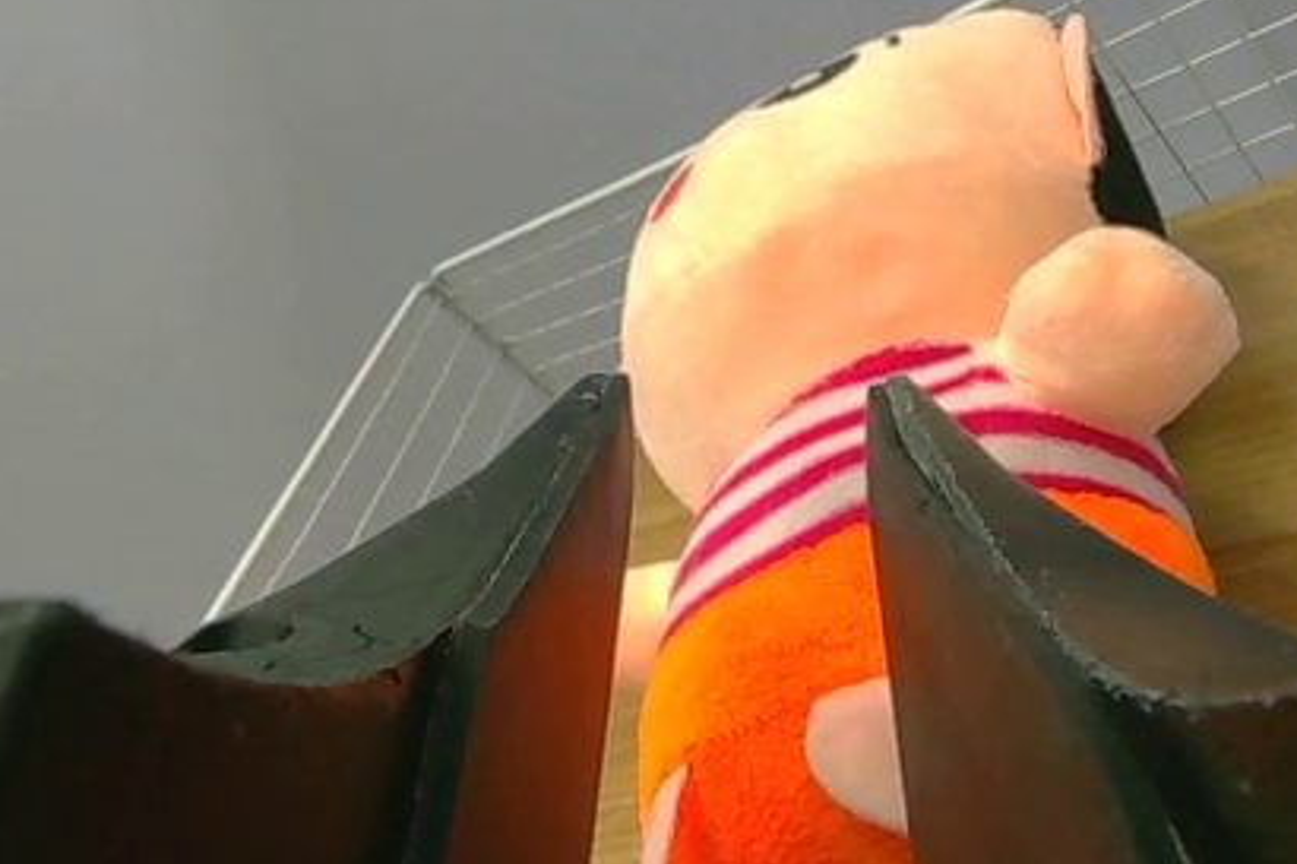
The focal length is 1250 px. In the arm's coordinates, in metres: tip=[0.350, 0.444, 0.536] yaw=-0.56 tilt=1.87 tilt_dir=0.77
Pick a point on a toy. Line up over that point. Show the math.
Toy: pixel (789, 685)
Spot straight below the gripper: (1145, 827)
Offset right in the picture ≈ -0.018 m
Offset up in the picture ≈ -0.010 m, ignoring height (the point only appears above the landing spot because of the viewpoint)
Picture right, in the arm's axes = (cos(yaw), sin(yaw)) = (cos(-0.56), sin(-0.56)) = (0.847, -0.531)
Picture up, in the arm's axes = (-sin(yaw), cos(yaw)) = (0.531, 0.847)
Move = offset right * picture right + offset up * picture up = -0.018 * (0.847, -0.531) + (-0.010) * (0.531, 0.847) = (-0.021, 0.001) m
Target = tip + move = (0.350, 0.444) + (-0.021, 0.001) = (0.329, 0.445) m
Distance to move = sqrt((-0.021)^2 + 0.001^2) = 0.021 m
Lined up before the move (within 0.02 m)? 0.021 >= 0.02, so no
